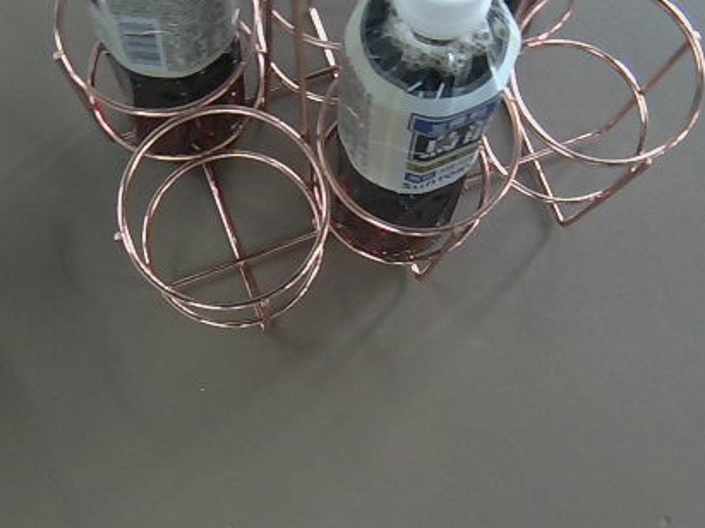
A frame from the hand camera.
Euclidean distance pixel x=661, y=484 to pixel x=656, y=211 (centimetres): 15.3
range pixel x=162, y=415 to pixel x=613, y=419 (centimetres): 24.4
pixel x=656, y=211 depth (from camera) (centimetres): 46.5
